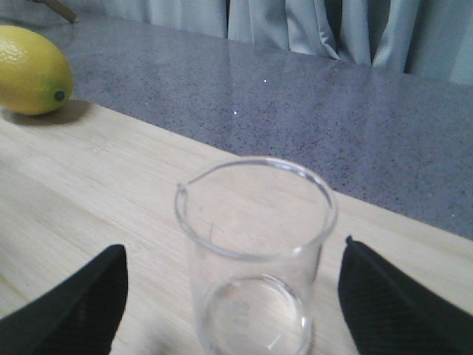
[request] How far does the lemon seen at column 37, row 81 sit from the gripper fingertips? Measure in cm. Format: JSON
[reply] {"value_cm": 22.8}
